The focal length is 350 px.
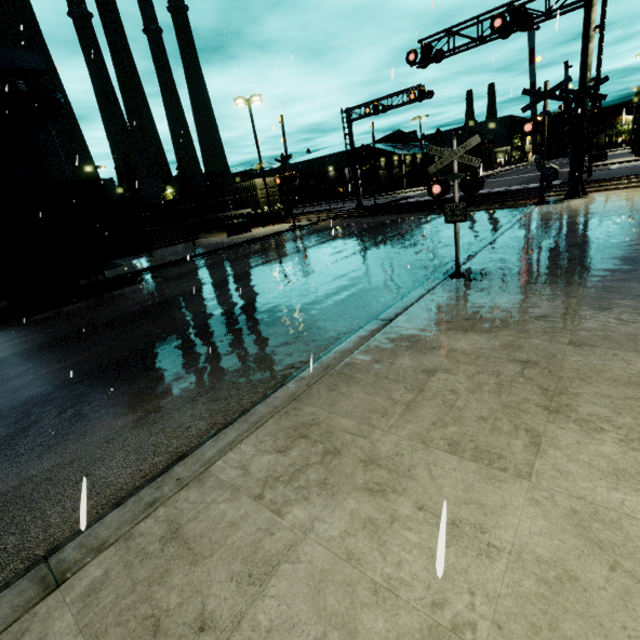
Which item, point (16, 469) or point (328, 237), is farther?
point (328, 237)

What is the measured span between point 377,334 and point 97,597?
14.3ft

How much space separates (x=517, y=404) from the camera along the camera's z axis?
138 inches

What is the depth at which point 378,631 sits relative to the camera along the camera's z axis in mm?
1969

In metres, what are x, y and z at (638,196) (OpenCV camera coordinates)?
(13.04, -5.10, 13.97)

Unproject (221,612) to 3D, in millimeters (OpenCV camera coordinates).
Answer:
(-614, 1808, 2197)

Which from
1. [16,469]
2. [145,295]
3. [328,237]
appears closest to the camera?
[16,469]

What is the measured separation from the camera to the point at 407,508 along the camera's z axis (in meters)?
2.64

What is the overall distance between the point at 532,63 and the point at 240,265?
1538 centimetres

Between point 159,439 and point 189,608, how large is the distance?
8.18 ft

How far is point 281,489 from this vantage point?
3011 millimetres

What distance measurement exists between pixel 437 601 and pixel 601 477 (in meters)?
1.60

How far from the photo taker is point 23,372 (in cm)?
742

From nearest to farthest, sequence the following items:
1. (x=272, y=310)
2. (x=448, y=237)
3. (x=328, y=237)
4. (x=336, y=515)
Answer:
(x=336, y=515), (x=272, y=310), (x=448, y=237), (x=328, y=237)

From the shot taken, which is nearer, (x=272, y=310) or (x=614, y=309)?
(x=614, y=309)

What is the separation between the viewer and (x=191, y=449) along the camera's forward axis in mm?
4018

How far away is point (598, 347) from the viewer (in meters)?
4.22

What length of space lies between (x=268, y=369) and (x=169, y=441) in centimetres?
185

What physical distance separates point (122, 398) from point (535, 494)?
18.5 feet

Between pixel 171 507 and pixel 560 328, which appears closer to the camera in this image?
pixel 171 507

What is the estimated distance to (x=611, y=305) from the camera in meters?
5.21

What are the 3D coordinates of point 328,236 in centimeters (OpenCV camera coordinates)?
(46, -492, 2004)

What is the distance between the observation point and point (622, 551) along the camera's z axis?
6.98ft
